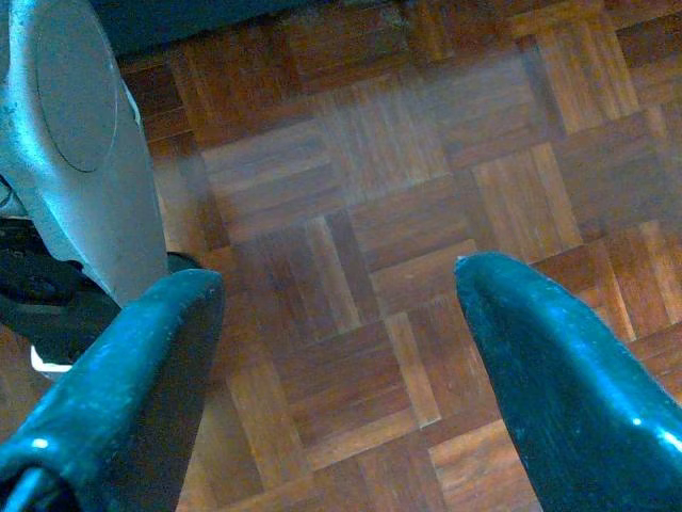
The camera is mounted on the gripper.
> How far away from the viewer does the spot at pixel (x=505, y=275) sit?
3.2 inches
> In this picture, how far from the camera is the spot at pixel (x=509, y=291)?
3.0 inches
> How far into the scene is the spot at pixel (x=151, y=404), counting from the camera?
2.4 inches
> For the spot at pixel (x=353, y=401) and the spot at pixel (x=489, y=374), how much farther from the camera is the first?
15.7 inches
> Range to the spot at pixel (x=662, y=330)?
21.3 inches
> Need depth of the spot at pixel (x=640, y=392) from the camera.
2.2 inches
